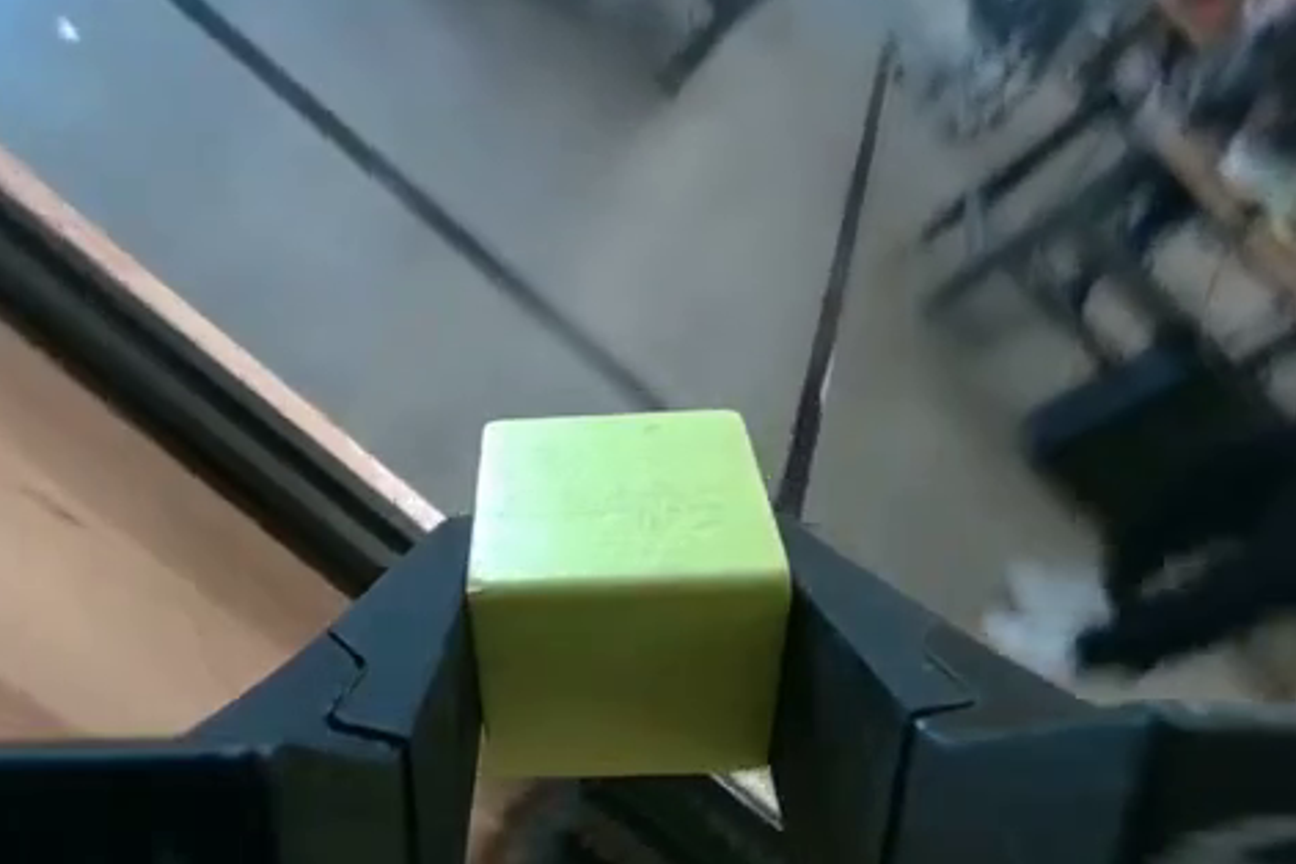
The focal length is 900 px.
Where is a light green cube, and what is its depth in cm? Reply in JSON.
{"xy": [625, 576], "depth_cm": 8.5}
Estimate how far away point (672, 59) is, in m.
2.963
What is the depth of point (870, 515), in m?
2.224
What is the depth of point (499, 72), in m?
2.313
